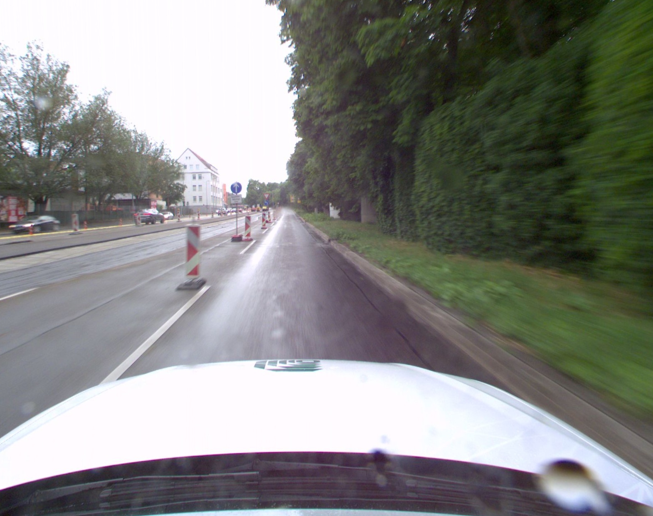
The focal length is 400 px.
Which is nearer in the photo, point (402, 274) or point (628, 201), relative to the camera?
point (628, 201)

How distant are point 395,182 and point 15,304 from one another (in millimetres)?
16761

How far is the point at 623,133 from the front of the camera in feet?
16.3

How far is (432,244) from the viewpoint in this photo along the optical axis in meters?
12.0

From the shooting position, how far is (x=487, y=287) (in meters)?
6.63

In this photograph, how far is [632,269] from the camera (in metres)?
5.12

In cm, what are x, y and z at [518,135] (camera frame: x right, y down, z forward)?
(379, -247, 835)

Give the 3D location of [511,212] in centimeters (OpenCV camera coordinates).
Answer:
(378, -99, 887)

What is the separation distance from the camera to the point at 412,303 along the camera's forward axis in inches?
249

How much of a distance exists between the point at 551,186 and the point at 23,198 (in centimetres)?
4412

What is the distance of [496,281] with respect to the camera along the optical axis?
730cm

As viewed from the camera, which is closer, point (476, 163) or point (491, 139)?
point (491, 139)

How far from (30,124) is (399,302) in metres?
43.9

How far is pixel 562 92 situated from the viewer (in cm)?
749

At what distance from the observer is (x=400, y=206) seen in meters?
16.6

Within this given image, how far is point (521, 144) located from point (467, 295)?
406 cm

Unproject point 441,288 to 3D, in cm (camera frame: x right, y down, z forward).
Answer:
(172, 43, 659)

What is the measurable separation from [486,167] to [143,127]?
2804 inches

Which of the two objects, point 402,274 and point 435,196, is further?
point 435,196

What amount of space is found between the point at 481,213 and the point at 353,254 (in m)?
3.92

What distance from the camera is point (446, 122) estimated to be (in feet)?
33.9

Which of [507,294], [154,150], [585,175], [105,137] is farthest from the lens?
[154,150]

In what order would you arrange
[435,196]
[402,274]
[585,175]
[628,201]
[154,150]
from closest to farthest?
[628,201], [585,175], [402,274], [435,196], [154,150]
